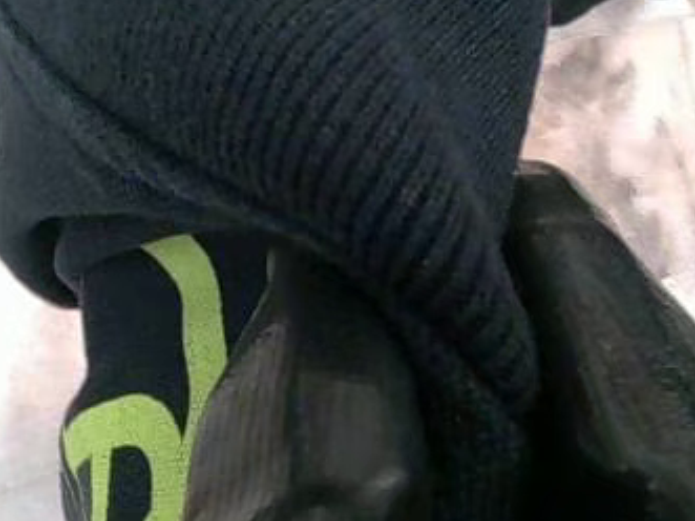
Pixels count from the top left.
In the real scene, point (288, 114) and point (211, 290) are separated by 2.4 inches, point to point.
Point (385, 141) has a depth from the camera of 2.4 inches.
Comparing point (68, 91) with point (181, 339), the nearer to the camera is point (68, 91).
